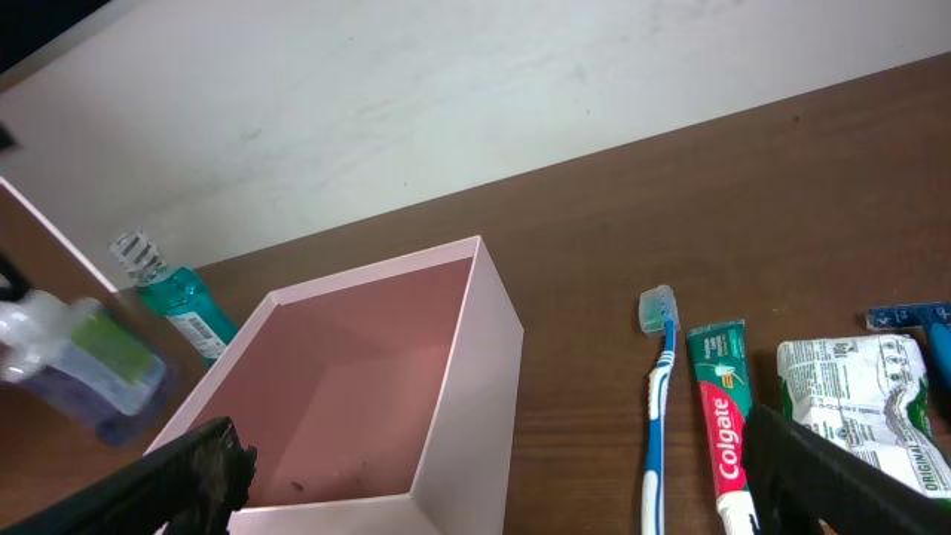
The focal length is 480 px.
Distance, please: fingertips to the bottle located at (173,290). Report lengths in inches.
16.4

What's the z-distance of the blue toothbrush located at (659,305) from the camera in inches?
12.9

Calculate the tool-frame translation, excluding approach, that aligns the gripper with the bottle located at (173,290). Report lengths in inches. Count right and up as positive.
(-10.4, -4.8)

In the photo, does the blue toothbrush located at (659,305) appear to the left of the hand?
no

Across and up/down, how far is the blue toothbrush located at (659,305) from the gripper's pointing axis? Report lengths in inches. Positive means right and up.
(5.0, -3.5)

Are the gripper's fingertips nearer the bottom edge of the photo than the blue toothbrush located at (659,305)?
yes

